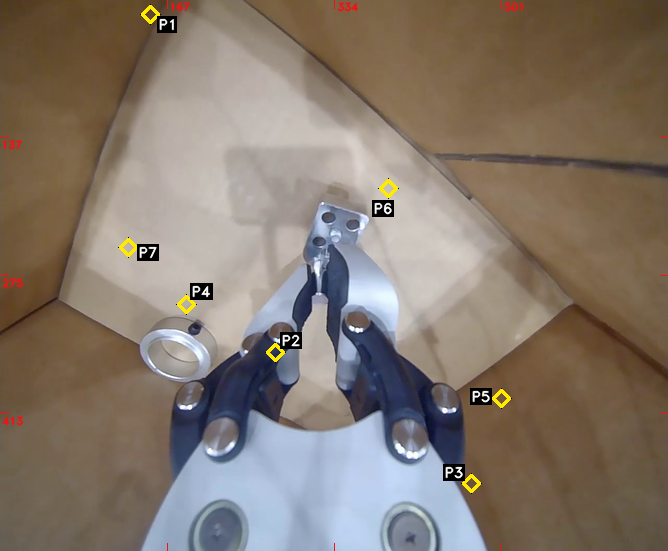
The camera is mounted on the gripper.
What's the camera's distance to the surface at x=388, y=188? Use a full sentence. Seen from the camera, the surface at x=388, y=188 lies at a depth of 13.3 cm.
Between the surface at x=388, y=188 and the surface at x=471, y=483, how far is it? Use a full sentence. A straight line from the surface at x=471, y=483 to the surface at x=388, y=188 would be 19.6 cm long.
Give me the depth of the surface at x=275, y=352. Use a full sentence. Along the camera's viewing axis, the surface at x=275, y=352 is 8.0 cm out.
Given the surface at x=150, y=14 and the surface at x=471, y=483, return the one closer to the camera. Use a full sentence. Between the surface at x=150, y=14 and the surface at x=471, y=483, the lens is nearest to the surface at x=150, y=14.
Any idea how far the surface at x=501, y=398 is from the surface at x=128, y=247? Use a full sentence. The 3D distance between the surface at x=501, y=398 and the surface at x=128, y=247 comes to 26.9 cm.
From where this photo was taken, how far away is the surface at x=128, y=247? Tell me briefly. The surface at x=128, y=247 is at a depth of 15.0 cm.
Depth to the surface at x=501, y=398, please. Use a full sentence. Relative to the camera, the surface at x=501, y=398 sits at a depth of 16.7 cm.
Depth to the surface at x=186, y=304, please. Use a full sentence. From where the picture was taken, the surface at x=186, y=304 is about 16.6 cm away.
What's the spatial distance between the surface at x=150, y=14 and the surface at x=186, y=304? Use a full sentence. Between the surface at x=150, y=14 and the surface at x=186, y=304, the distance is 15.2 cm.
